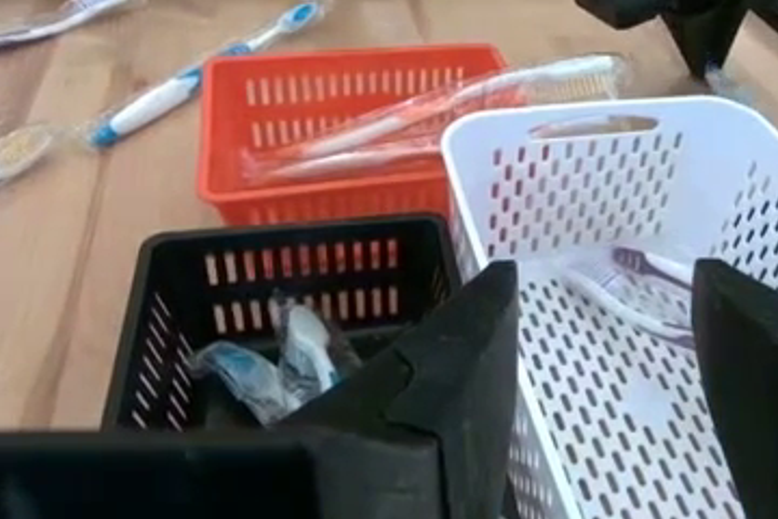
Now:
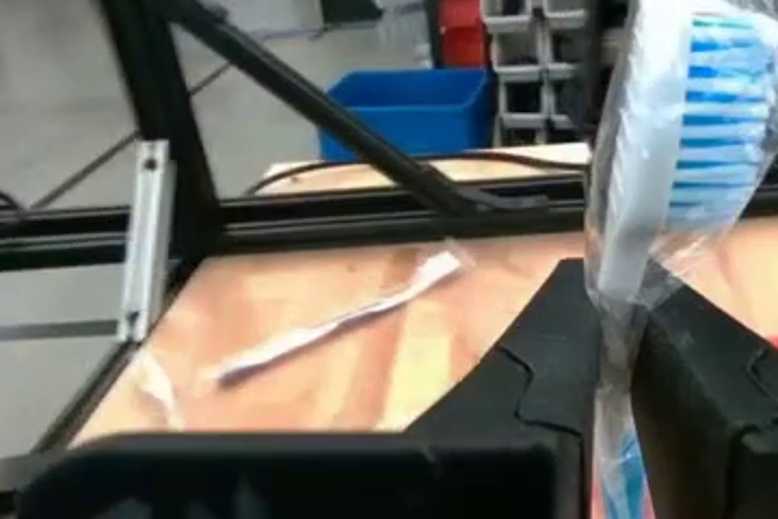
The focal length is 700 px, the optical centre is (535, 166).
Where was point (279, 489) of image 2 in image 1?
on the gripper
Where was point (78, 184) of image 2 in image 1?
out of view
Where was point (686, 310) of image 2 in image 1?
on the gripper
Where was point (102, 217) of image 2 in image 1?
out of view
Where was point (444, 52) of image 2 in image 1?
out of view
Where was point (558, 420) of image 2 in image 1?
on the gripper
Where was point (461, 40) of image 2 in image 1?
out of view
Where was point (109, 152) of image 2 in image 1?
out of view
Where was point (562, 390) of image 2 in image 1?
on the gripper
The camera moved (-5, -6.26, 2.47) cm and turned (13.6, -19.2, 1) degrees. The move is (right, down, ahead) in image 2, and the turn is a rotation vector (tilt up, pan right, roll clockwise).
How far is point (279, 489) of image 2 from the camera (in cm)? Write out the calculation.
Match in image 1: it moves with the camera, so can't triangulate
Depth by eye ≈ 3.5 cm
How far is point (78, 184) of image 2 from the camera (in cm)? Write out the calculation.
Match in image 1: out of view, so can't triangulate
Depth by eye ≈ 277.3 cm
